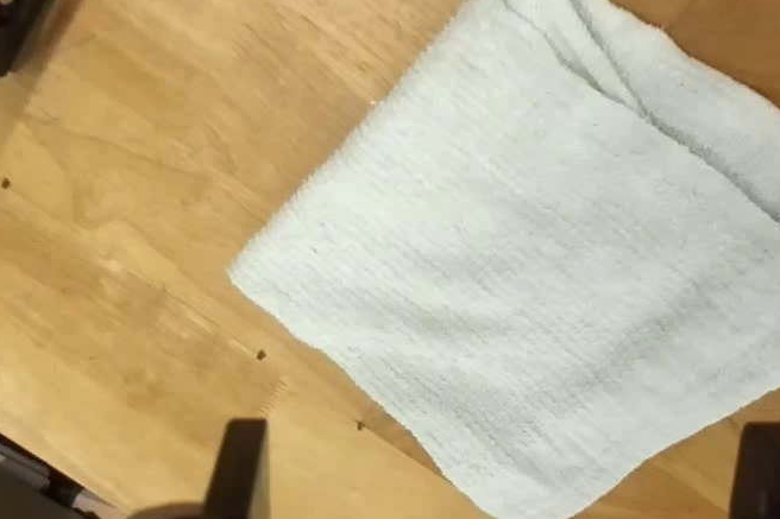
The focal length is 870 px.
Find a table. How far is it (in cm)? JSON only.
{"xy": [134, 196], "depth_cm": 44.0}
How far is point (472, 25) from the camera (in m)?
0.368
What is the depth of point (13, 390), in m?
0.509
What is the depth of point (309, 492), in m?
0.493
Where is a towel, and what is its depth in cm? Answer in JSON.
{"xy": [551, 266], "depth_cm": 40.7}
